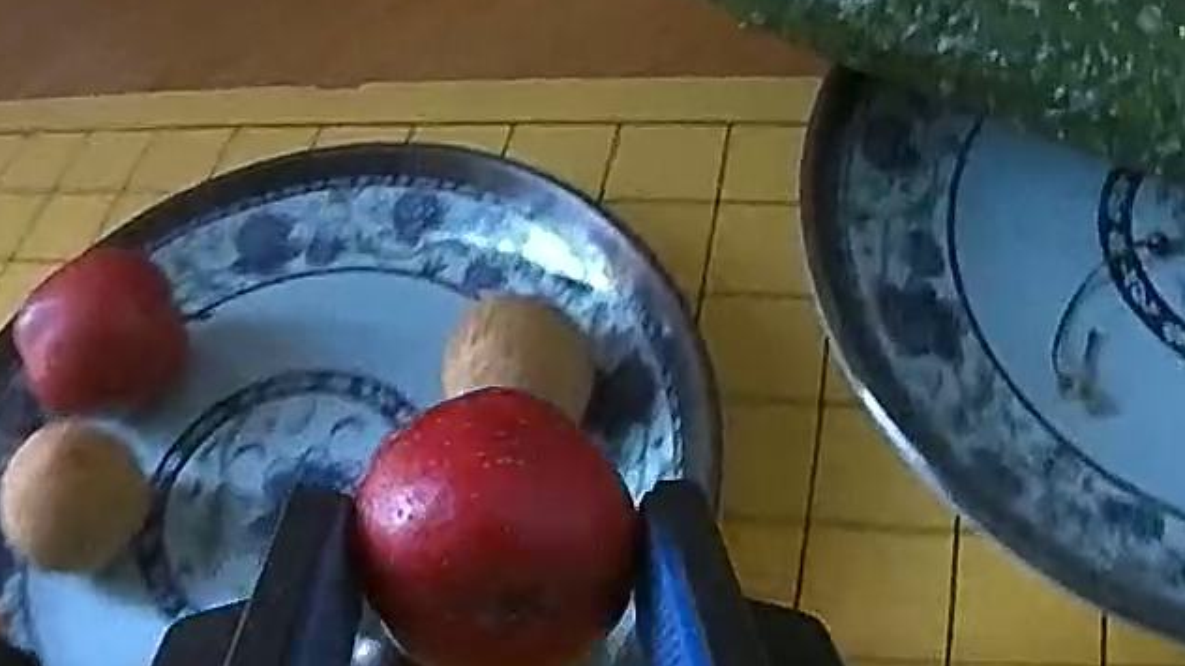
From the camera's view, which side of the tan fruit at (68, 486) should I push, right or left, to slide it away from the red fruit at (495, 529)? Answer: Right.
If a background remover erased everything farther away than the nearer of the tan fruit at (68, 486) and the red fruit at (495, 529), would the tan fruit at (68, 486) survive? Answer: No.
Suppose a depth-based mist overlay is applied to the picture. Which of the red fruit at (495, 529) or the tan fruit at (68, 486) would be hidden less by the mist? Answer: The red fruit.
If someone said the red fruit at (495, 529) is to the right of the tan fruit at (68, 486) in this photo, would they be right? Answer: Yes.
